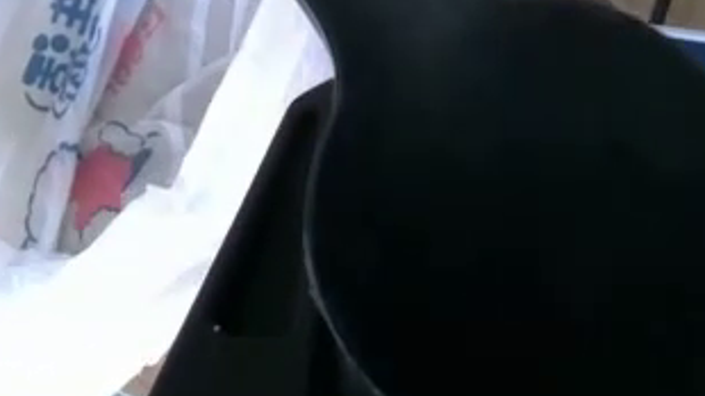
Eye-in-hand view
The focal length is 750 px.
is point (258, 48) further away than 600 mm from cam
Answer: no
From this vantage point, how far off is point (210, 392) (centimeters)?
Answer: 7.8 cm
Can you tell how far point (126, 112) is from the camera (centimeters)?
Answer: 36.7 cm
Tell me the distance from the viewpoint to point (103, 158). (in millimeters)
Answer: 370 mm
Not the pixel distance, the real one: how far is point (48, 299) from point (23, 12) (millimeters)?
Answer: 210 mm
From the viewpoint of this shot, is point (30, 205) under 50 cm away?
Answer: yes
